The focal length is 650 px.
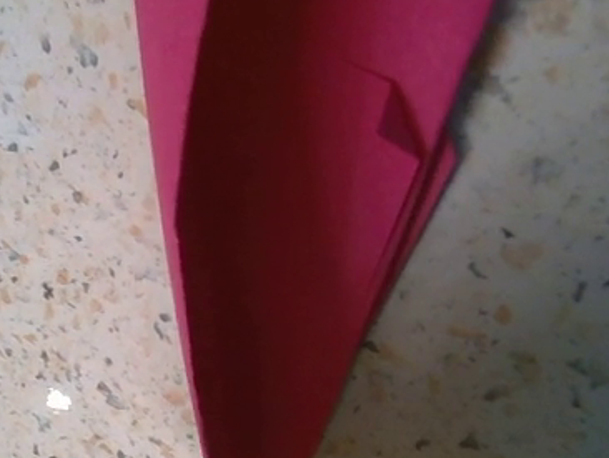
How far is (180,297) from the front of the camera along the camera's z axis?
0.308 feet

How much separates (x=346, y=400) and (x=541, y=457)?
2.4cm

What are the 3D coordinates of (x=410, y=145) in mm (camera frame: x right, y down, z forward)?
(12, -9, 77)

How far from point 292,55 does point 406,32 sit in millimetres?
14

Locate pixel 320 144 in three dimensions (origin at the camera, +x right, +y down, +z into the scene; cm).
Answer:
(0.2, -1.0, 8.3)

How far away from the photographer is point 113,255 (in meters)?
0.101

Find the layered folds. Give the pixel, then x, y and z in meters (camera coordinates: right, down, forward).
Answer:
[313,147], at (0.001, -0.010, 0.083)

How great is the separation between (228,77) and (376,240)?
28 mm

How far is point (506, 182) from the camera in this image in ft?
0.238

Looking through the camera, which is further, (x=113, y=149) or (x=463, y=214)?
(x=113, y=149)

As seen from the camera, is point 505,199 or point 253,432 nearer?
point 505,199

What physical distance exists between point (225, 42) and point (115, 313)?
47 mm

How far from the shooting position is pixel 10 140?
10.6cm

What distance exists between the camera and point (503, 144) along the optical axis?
0.235 ft

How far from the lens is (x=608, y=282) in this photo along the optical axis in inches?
2.76

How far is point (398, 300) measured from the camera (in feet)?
0.265

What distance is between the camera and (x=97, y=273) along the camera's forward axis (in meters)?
0.104
